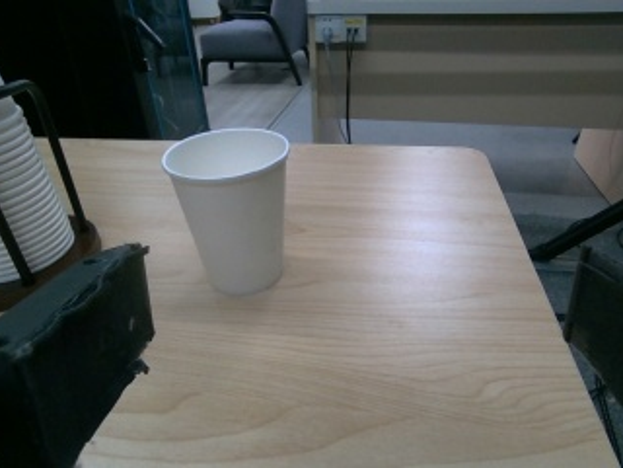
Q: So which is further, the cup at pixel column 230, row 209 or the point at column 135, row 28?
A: The point at column 135, row 28 lies farther out.
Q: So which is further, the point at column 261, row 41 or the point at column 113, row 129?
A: The point at column 261, row 41 lies farther out.
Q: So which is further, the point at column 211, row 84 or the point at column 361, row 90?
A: The point at column 211, row 84 lies farther out.
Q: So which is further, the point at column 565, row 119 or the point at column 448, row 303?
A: The point at column 565, row 119 lies farther out.
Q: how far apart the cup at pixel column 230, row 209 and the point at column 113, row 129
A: That's roughly 1.43 m.
